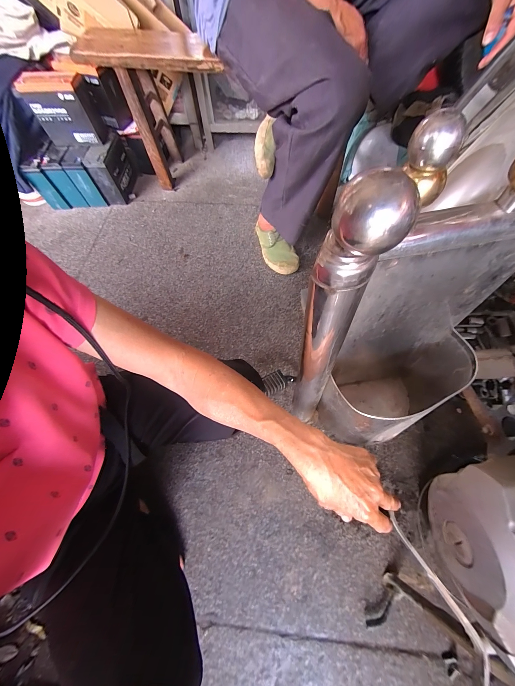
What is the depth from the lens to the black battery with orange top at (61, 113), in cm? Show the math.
Edge pixels: (36, 71), (91, 145)
Real size parallel to the image plane ≈ 33.0 cm
Size in pixels = √((91 - 36)² + (145 - 71)²) = 92 px
Focal length ≈ 250 px
Distance from the camera = focal length × real size / size in pixels = 250 × 33.0 / 92 = 89.7 cm
